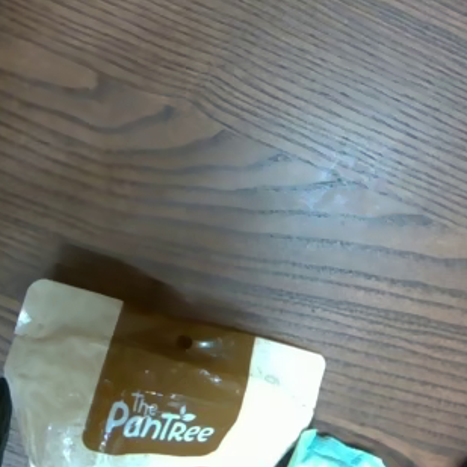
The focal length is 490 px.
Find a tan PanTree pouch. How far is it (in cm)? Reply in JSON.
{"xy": [165, 402], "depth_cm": 22.6}
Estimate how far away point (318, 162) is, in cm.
25.3
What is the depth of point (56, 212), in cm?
24.8
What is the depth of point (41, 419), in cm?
22.0
